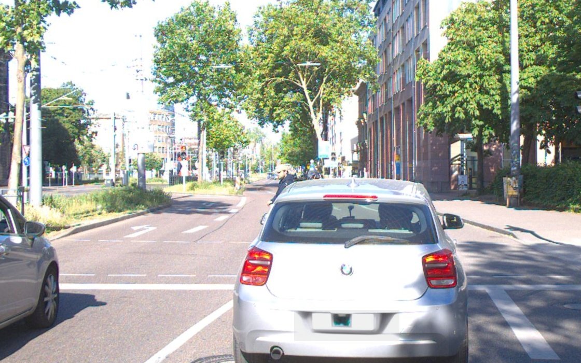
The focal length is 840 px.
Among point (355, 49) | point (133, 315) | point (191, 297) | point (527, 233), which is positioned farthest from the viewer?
point (355, 49)

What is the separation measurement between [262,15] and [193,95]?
66.4 ft

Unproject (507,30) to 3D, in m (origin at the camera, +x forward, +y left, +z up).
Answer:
(36.75, -9.71, 6.45)

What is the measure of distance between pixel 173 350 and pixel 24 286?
1381mm

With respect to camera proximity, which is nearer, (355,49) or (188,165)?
(188,165)

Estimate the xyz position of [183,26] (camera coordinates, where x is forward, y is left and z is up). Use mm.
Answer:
(62166, 7776, 10839)

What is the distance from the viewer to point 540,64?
38.0 m

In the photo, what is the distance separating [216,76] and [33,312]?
174 ft

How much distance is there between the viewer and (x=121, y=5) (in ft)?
66.2

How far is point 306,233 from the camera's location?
592 centimetres

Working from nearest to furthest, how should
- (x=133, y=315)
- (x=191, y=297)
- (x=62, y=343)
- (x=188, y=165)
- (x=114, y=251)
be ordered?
(x=62, y=343) < (x=133, y=315) < (x=191, y=297) < (x=114, y=251) < (x=188, y=165)

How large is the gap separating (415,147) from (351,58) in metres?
13.9

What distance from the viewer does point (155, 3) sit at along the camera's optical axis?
19.2 meters

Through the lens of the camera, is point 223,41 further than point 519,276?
Yes

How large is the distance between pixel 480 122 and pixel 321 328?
106 ft

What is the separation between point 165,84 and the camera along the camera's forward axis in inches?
2483

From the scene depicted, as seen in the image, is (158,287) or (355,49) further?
(355,49)

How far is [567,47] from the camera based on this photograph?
97.8 ft

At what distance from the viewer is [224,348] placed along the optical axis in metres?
7.14

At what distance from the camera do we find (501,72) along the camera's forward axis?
3902 centimetres

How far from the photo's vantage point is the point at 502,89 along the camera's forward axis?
35.8m

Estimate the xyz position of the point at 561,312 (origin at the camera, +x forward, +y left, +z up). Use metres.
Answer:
(8.78, -2.91, -1.35)

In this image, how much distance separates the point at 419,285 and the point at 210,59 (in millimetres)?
55483
